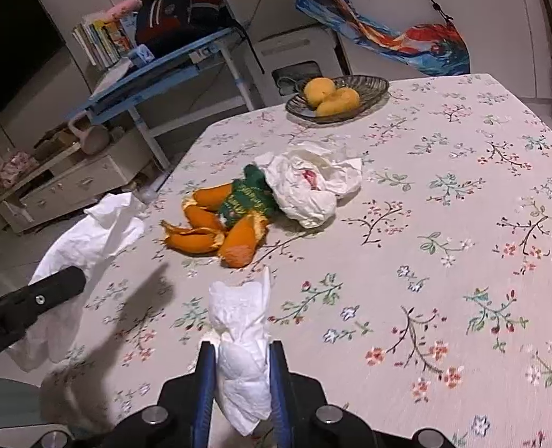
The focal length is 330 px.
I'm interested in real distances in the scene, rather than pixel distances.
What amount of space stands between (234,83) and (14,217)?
83.81 inches

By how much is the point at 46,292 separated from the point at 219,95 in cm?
151.0

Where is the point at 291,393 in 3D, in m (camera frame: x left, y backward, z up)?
(-0.005, -0.082, -0.046)

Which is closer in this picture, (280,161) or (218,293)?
(218,293)

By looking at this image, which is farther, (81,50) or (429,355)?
(81,50)

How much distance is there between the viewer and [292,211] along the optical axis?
0.851ft

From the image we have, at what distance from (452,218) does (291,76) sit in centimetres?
120.2

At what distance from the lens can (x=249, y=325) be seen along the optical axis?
120 mm

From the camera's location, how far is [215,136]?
522 mm

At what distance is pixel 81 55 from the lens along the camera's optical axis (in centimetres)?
152.4

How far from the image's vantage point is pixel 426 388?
136 mm

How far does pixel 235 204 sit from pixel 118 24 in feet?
5.162

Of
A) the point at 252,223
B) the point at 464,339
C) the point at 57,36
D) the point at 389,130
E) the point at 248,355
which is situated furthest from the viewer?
the point at 57,36

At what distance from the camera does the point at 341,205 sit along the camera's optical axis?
0.278 metres

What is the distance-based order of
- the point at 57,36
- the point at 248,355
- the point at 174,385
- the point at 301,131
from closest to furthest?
the point at 174,385 < the point at 248,355 < the point at 301,131 < the point at 57,36

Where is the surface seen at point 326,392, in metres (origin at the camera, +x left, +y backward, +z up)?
(-0.028, -0.154, -0.086)

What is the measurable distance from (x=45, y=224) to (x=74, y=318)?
249.6 cm

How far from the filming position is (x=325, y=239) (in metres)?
0.252

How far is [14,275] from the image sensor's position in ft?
5.721

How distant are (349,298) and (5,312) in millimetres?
192

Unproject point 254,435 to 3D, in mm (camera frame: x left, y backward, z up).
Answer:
(9, -145, -109)

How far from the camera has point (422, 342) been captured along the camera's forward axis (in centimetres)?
15.8

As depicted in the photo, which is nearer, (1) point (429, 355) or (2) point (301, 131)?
(1) point (429, 355)
